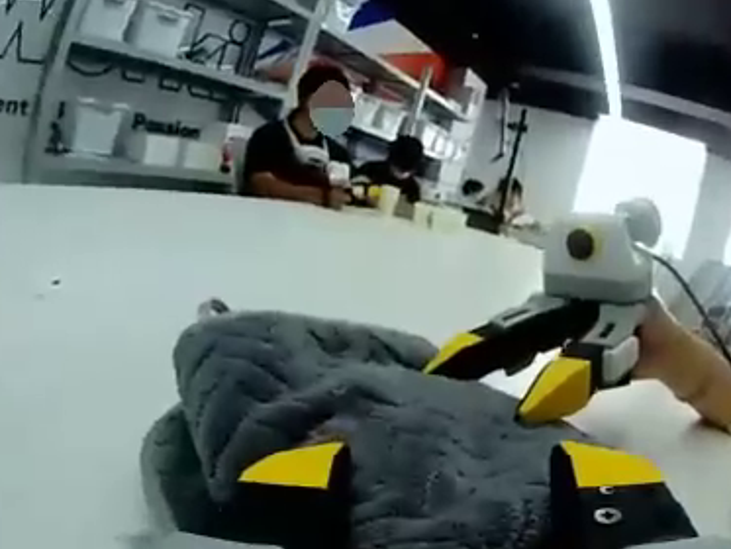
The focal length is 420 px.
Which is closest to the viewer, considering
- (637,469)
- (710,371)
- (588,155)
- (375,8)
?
(637,469)

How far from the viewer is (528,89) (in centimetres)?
528.4

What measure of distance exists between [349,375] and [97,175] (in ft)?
8.491

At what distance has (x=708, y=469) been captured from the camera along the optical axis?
222mm

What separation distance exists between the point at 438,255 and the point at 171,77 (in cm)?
239.5

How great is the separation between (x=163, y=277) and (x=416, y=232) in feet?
3.141

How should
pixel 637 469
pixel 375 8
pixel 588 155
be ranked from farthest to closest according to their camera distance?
1. pixel 588 155
2. pixel 375 8
3. pixel 637 469

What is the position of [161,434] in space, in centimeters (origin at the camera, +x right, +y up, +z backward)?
(-9.6, -7.1, -16.4)

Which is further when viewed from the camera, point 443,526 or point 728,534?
point 728,534

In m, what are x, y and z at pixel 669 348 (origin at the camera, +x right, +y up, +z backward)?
(0.243, -0.063, -0.268)

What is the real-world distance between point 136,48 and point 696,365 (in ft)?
7.300

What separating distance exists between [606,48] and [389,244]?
3.332m

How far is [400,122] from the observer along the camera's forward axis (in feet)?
12.022

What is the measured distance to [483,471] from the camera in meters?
0.119

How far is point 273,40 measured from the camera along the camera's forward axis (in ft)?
9.254

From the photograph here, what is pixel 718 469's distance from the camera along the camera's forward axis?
221 millimetres

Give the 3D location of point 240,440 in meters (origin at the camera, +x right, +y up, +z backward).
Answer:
(-0.046, -0.057, -0.133)

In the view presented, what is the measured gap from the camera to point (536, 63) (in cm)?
439.8

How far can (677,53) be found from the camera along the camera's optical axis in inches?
113.04

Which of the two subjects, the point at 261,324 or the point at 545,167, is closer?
the point at 261,324

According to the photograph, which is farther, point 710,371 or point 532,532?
point 710,371

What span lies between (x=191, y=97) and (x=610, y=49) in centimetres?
344.9

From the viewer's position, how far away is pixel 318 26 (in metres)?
2.346
